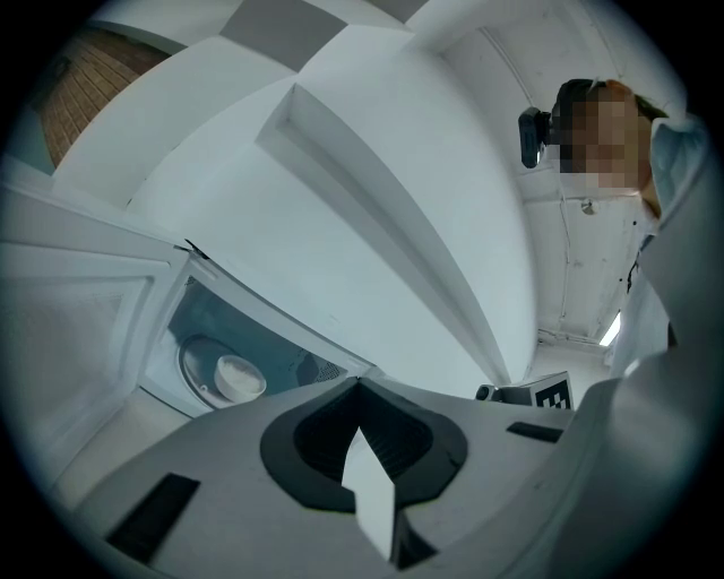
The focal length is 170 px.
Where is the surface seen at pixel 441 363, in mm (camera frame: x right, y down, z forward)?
(480, 443, 916)

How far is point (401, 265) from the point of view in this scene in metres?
0.678

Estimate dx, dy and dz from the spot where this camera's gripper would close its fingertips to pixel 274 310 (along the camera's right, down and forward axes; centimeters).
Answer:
(-12.1, -2.6, 9.7)

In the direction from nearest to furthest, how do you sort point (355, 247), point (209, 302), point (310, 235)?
point (209, 302)
point (310, 235)
point (355, 247)

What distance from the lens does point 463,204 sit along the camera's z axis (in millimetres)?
621

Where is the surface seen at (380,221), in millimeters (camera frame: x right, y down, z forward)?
(73, -257, 610)

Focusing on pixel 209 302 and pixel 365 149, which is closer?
pixel 209 302

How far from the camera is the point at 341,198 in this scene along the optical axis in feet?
1.727

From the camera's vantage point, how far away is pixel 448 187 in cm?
56.8

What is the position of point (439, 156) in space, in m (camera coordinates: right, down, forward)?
(0.308, -0.525, 0.537)

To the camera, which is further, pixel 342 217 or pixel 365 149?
pixel 342 217

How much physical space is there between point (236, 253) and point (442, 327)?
0.961 meters

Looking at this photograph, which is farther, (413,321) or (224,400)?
(413,321)

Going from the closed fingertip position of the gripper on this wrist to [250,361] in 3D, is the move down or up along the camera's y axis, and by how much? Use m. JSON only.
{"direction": "down", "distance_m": 0.135}

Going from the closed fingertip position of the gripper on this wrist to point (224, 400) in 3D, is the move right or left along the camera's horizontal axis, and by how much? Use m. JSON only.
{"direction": "left", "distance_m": 0.236}

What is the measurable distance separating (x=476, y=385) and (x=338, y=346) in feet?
5.705

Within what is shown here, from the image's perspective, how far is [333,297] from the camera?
1.801ft

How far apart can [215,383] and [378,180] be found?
66.1 centimetres

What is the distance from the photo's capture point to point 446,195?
56.1 cm

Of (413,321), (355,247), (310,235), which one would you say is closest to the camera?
(310,235)

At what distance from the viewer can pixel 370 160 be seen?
42.9 centimetres

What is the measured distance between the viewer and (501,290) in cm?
87.8

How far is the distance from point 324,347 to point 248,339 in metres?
0.295

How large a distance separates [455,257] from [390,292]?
289 millimetres

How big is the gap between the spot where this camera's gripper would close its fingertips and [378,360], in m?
0.613

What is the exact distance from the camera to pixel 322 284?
52.8 cm

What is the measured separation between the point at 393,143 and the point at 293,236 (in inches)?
16.63
